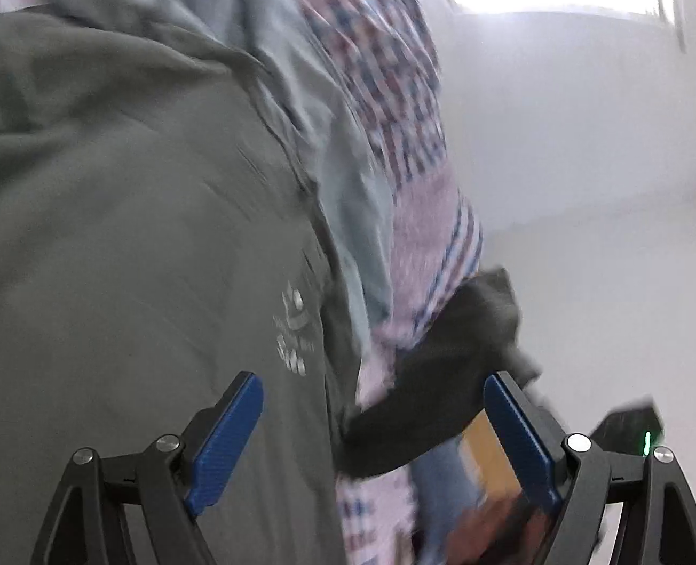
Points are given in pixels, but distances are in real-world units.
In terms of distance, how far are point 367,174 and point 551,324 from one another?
3.596ft

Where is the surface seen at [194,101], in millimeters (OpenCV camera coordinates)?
(-129, -149, 220)

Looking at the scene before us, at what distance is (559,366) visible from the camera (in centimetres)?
109.9

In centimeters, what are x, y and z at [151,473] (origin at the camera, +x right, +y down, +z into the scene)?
(-4.7, 4.4, 5.7)

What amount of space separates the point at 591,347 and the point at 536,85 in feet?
3.64

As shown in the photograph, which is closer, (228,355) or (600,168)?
(228,355)

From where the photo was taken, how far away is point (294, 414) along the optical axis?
0.31 metres

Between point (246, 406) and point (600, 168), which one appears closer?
point (246, 406)

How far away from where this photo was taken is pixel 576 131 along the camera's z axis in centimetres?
110.4

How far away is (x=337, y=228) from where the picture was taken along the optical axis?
0.62 m

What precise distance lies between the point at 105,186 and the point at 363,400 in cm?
57.1

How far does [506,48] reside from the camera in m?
0.88

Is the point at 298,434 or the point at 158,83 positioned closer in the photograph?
the point at 158,83

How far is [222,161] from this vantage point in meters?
0.25

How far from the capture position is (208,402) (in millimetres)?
190

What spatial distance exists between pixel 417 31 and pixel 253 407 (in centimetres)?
84.9

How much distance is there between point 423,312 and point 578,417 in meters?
0.81

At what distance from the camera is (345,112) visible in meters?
0.54

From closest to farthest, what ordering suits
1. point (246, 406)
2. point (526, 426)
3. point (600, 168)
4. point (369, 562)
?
point (526, 426), point (246, 406), point (369, 562), point (600, 168)

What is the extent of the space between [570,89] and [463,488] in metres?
1.50

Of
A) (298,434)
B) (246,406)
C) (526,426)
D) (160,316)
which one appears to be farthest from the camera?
(298,434)

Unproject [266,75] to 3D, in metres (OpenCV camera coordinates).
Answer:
(-0.111, -0.271, 0.360)

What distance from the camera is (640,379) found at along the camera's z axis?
90.5 centimetres
